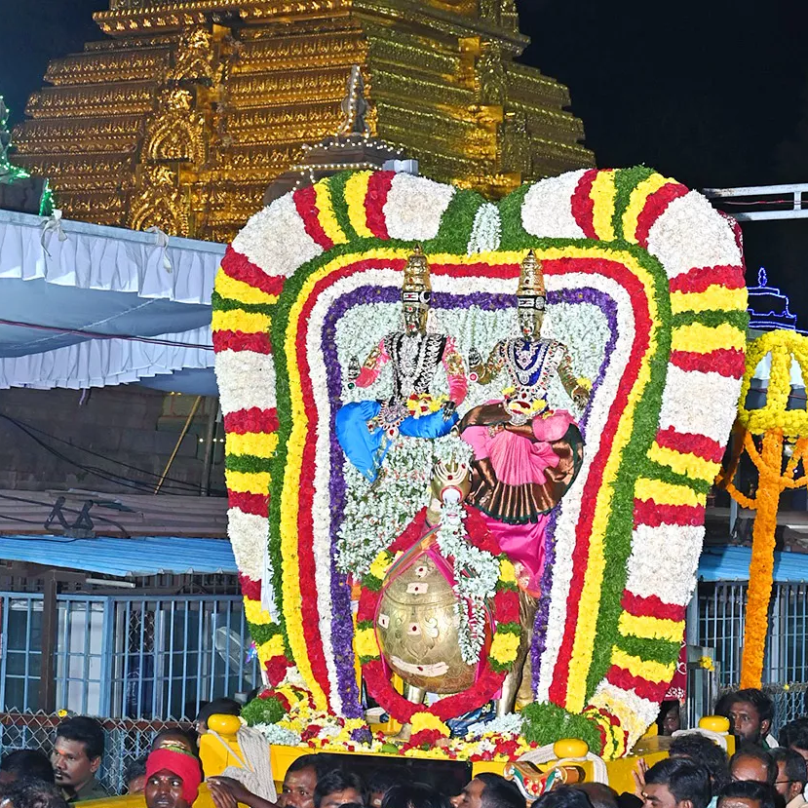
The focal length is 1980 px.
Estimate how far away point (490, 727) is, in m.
9.258
